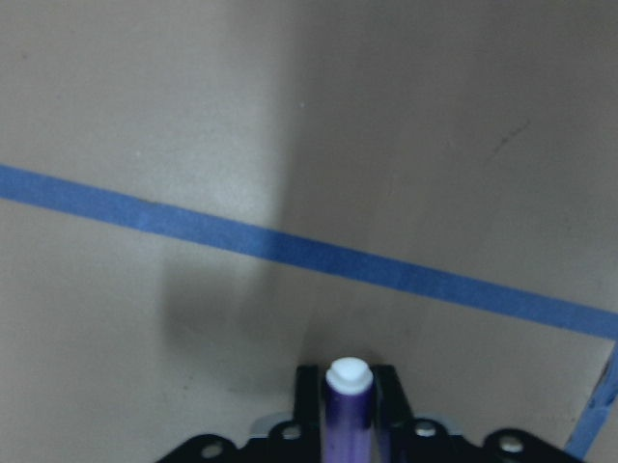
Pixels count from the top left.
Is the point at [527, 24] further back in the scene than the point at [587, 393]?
Nope

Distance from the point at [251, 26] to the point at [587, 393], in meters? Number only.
0.171

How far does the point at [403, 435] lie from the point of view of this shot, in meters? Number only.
0.115

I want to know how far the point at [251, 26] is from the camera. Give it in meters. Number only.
0.125

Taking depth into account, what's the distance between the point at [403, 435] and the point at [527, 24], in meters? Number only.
0.120

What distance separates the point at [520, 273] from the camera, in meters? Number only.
0.150

